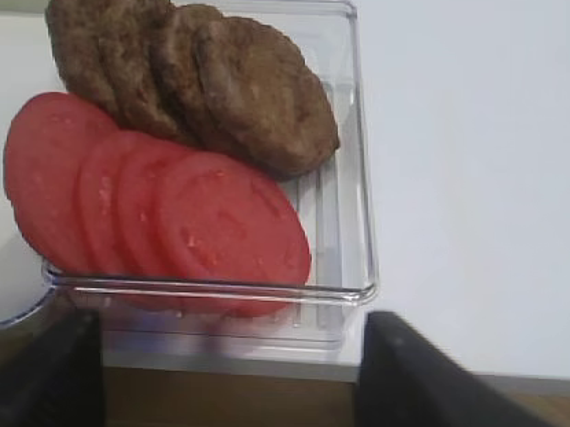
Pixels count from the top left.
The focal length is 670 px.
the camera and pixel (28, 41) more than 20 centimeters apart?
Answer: yep
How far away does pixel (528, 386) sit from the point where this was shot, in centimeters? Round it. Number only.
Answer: 30
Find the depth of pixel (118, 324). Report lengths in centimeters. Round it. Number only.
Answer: 29
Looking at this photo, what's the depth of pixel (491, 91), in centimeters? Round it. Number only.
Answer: 41
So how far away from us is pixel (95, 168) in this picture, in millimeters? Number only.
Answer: 283
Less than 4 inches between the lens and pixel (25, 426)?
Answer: yep
